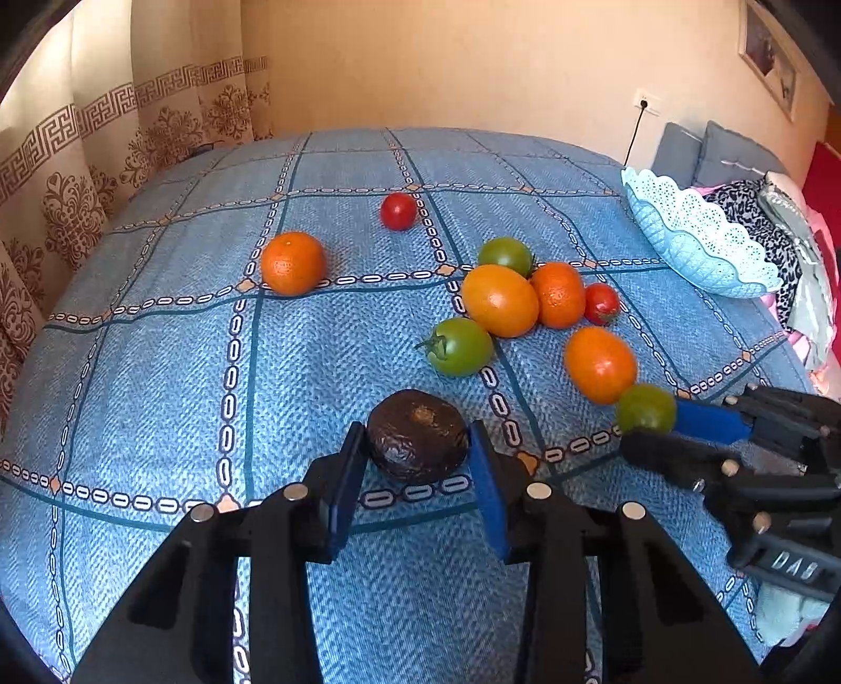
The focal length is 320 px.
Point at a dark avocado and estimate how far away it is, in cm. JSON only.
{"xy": [418, 435], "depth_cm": 11.0}
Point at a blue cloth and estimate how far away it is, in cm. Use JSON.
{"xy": [158, 369], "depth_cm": 13.7}
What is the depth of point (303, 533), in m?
0.065
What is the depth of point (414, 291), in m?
0.193
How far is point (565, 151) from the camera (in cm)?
43.3
